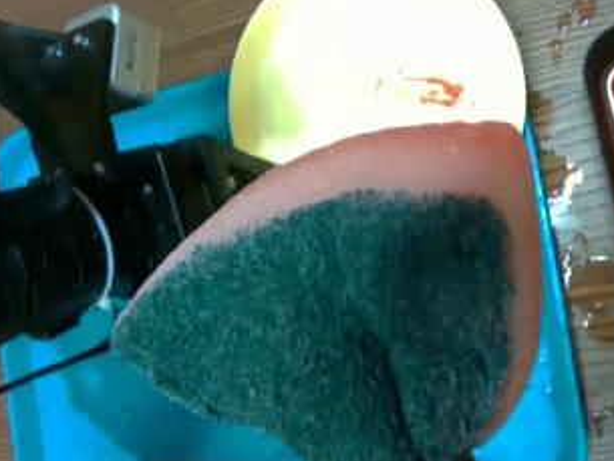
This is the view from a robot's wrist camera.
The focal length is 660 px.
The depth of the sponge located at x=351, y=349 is 72 millimeters.
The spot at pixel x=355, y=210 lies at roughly 73 millimeters from the camera.
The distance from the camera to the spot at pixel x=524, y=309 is 77 millimeters.
